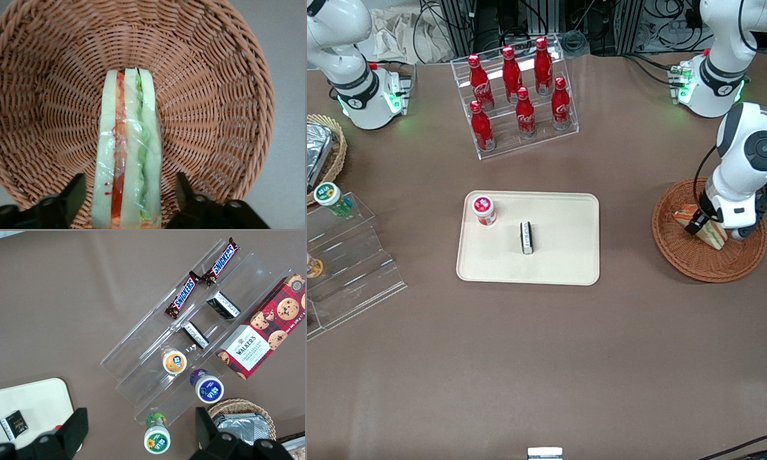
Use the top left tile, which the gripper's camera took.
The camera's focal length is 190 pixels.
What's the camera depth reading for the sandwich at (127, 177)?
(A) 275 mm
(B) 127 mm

B

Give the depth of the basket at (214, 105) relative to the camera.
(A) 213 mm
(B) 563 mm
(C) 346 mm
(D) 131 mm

A

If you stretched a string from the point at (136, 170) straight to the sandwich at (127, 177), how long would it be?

8 mm

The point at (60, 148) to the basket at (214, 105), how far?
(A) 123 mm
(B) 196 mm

B

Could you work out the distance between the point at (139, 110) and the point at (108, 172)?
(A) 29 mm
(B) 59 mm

B

